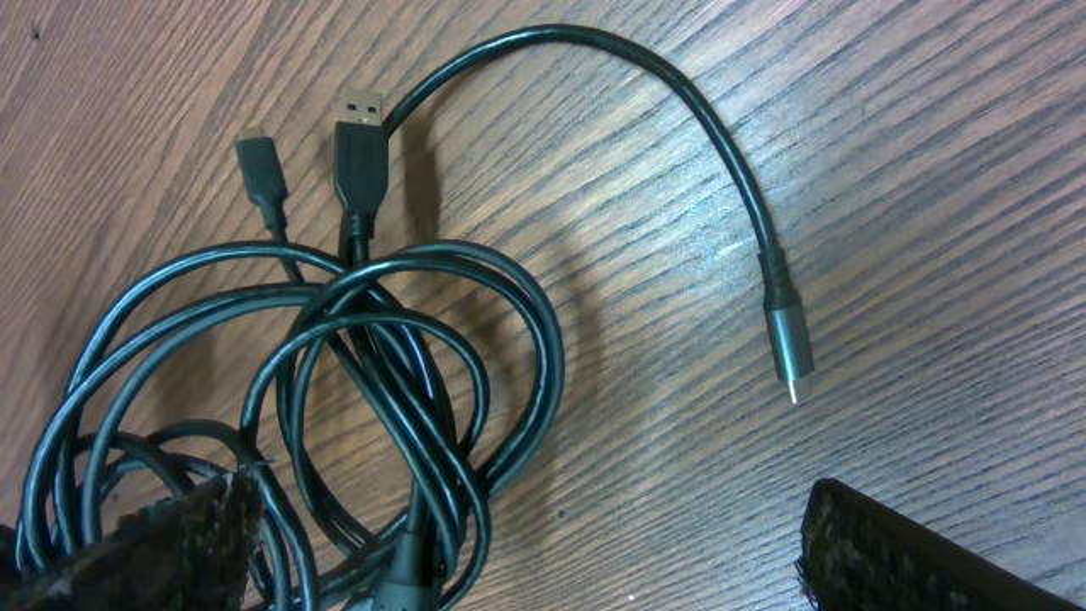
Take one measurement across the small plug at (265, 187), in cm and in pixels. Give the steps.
Physical size: about 3.4 cm
Endpoints: (250, 128), (277, 228)
Size in pixels = sqrt((277 - 250)^2 + (228 - 128)^2) = 104 px
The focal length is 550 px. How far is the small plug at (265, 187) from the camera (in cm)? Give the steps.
Distance from the camera = focal length * physical size / size in pixels = 550 * 3.4 / 104 = 18.0 cm
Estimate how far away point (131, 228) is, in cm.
26.6
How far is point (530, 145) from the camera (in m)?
0.18
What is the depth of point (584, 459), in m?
0.19
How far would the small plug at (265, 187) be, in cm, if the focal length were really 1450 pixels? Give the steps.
Distance from the camera = focal length * physical size / size in pixels = 1450 * 3.4 / 104 = 47.4 cm
